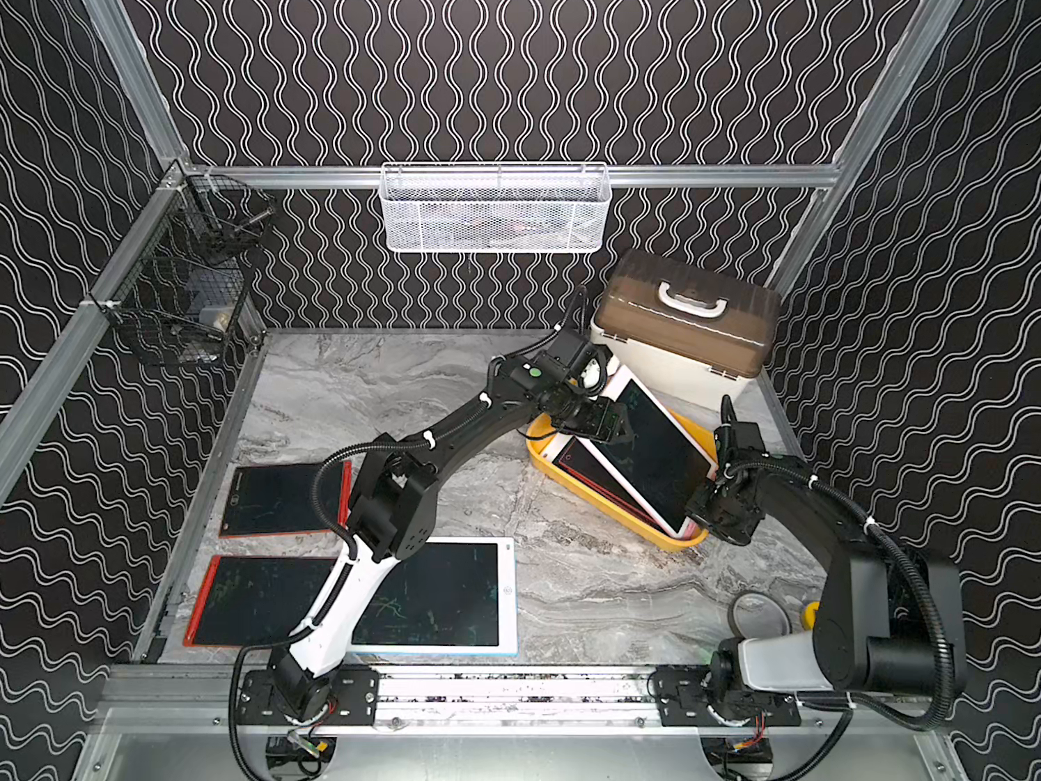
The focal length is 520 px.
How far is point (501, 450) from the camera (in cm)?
102.4
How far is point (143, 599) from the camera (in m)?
0.862
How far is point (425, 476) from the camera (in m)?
0.556
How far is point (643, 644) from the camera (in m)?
0.808
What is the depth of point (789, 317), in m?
1.129
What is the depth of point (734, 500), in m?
0.723
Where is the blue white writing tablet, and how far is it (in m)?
(461, 596), 0.855 m
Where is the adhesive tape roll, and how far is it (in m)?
(752, 613), 0.835 m
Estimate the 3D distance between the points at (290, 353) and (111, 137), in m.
0.518
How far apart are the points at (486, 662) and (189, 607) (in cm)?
48.7
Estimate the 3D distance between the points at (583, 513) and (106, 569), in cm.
76.3
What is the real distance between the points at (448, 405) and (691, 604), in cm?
57.4
